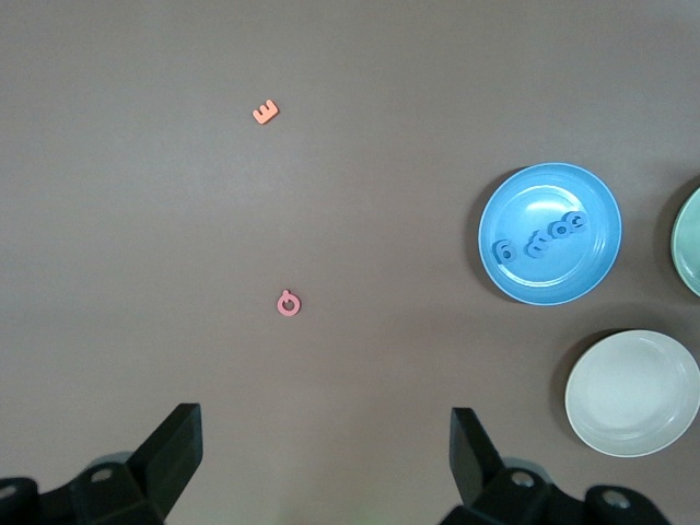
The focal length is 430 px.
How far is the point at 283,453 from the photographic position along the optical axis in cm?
65.8

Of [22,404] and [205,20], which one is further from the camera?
[22,404]

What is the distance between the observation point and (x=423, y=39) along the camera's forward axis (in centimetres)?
57.1

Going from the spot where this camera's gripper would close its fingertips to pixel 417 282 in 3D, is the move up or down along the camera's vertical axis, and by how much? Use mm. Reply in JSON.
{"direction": "up", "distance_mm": 39}

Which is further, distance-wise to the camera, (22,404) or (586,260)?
(22,404)

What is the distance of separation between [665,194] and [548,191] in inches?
6.68

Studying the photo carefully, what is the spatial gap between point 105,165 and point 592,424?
81.2cm

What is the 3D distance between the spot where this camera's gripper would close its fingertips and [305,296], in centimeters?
46.3

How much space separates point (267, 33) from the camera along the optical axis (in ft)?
1.882

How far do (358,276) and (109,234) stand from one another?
1.205ft

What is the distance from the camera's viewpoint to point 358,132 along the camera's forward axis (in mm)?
590

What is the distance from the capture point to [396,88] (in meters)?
0.581

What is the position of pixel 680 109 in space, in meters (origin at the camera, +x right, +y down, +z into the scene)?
(0.451, -0.216, 0.579)

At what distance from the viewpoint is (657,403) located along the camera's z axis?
2.079 feet

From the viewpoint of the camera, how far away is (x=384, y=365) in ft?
2.087

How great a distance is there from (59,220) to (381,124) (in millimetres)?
485

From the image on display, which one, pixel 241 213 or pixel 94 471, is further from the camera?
pixel 241 213

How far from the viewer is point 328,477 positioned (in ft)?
2.174

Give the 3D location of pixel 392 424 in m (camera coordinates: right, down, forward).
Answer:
(0.059, 0.242, 0.649)

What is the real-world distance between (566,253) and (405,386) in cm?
30.4

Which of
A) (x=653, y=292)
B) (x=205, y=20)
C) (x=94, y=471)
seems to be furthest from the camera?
(x=653, y=292)

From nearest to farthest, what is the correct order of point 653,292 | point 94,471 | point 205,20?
point 94,471
point 205,20
point 653,292

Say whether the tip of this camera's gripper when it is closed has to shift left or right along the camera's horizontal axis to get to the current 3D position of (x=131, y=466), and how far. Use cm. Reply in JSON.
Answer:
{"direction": "left", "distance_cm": 5.0}

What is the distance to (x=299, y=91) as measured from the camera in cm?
58.4

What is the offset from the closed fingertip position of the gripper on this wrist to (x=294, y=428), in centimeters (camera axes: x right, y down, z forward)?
(-8.0, 18.6, 48.8)

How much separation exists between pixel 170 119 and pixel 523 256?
1.757 ft

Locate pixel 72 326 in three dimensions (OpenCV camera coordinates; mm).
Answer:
(-424, 90, 635)
